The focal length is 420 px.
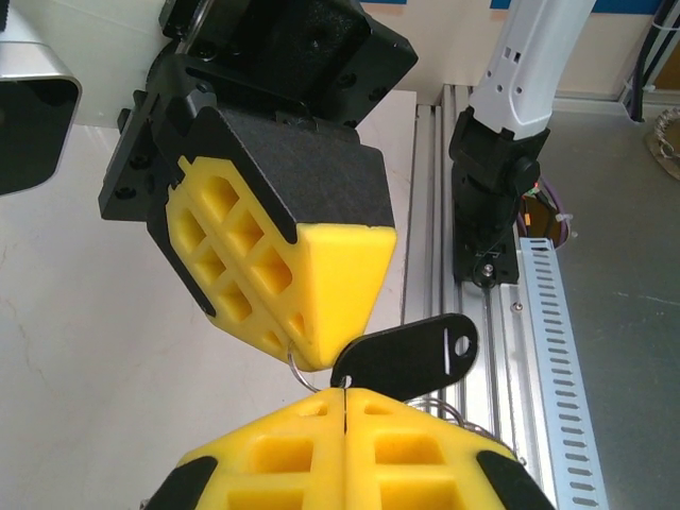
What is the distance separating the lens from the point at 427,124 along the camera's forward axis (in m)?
0.661

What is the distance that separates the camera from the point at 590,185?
1.826ft

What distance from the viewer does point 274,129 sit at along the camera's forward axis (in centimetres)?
10.6

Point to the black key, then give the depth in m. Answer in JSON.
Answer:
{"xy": [409, 354], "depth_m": 0.107}

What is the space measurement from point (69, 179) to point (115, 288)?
0.225m

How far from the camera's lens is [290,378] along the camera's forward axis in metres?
0.400

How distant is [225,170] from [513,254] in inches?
17.19

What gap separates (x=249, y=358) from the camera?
0.414 metres

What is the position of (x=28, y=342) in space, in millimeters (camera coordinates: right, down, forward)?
(-324, 91, 428)

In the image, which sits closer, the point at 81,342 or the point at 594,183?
the point at 81,342

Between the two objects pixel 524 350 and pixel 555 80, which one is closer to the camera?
pixel 555 80

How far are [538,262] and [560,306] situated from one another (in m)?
0.059

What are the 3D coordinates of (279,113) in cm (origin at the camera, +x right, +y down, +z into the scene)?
(-1.8, -4.3, 12.6)

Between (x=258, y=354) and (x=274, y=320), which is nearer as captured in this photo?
(x=274, y=320)

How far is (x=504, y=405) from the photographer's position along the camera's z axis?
0.381 meters

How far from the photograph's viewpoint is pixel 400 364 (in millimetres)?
107

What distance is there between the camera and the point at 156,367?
409 millimetres

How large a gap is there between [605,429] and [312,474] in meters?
0.407
